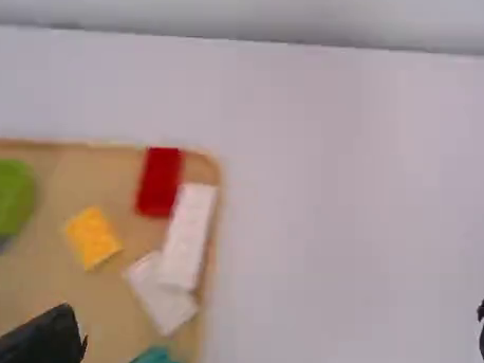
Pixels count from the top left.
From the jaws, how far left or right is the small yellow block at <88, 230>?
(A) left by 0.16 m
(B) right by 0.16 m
A
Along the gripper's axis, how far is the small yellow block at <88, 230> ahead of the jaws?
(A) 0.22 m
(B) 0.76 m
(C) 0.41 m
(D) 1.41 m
A
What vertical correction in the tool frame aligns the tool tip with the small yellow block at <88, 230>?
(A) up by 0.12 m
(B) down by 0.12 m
B
